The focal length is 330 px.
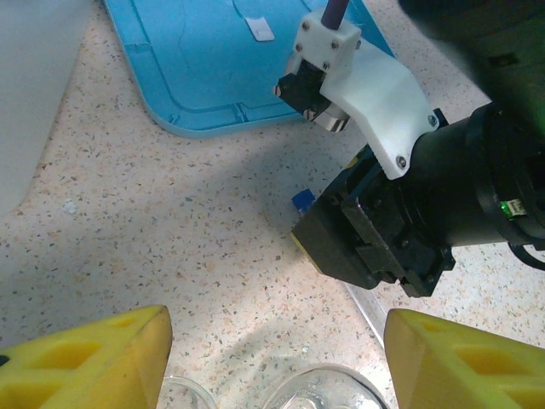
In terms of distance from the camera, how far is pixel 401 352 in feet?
0.269

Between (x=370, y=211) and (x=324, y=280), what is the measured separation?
110 mm

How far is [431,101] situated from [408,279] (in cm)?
26.4

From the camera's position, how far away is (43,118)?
0.688 ft

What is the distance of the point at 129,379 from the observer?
0.228 feet

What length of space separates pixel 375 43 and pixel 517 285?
265mm

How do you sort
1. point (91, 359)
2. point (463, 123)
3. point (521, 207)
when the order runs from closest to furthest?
point (91, 359) → point (521, 207) → point (463, 123)

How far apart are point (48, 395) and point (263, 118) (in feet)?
0.748

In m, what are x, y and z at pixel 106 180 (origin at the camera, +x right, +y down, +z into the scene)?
(-0.109, -0.016, 0.216)

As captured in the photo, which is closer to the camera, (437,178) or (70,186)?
(437,178)

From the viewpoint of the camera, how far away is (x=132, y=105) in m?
0.241

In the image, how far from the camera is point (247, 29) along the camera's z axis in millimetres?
295

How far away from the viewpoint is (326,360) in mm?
219

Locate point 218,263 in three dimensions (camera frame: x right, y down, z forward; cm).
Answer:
(-3.6, 3.9, 22.0)

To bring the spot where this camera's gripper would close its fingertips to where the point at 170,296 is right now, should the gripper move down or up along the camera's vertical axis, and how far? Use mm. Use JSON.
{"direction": "down", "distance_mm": 23}

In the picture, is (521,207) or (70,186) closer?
(521,207)

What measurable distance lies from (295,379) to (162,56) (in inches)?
9.91

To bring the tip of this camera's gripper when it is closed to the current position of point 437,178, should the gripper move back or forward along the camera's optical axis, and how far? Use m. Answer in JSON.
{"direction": "forward", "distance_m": 0.045}

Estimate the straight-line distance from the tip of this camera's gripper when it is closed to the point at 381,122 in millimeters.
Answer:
97

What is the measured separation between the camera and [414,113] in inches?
6.23

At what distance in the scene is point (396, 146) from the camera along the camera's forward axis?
0.476 ft

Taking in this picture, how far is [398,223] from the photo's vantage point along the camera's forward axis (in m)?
0.149

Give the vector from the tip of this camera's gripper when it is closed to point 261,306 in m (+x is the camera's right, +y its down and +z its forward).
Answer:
(-0.008, 0.033, 0.125)

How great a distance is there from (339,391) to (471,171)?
162 millimetres

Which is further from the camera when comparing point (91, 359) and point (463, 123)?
point (463, 123)

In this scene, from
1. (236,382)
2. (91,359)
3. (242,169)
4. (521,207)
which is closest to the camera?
(91,359)

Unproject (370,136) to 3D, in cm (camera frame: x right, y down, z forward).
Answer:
(4.2, -2.9, 14.1)
